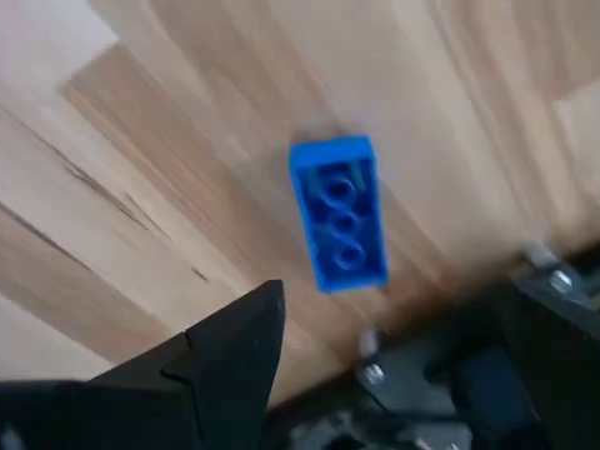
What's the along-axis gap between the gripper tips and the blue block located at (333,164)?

5.9 centimeters

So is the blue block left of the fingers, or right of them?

left

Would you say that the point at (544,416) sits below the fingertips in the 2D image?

yes

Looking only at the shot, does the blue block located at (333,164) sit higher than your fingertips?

yes

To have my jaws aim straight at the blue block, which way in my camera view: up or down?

up

